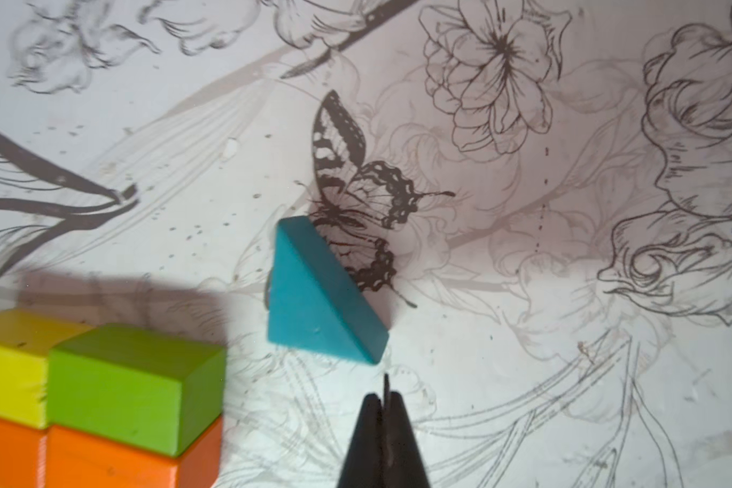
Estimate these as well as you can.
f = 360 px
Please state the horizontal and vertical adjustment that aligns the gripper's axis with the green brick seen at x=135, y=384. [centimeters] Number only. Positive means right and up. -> -9.6, -3.0
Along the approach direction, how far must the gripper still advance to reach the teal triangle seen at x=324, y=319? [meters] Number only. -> 0.032
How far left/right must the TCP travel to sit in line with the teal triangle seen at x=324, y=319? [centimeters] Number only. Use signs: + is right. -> -2.1
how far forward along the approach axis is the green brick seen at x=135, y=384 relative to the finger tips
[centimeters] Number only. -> 3.3
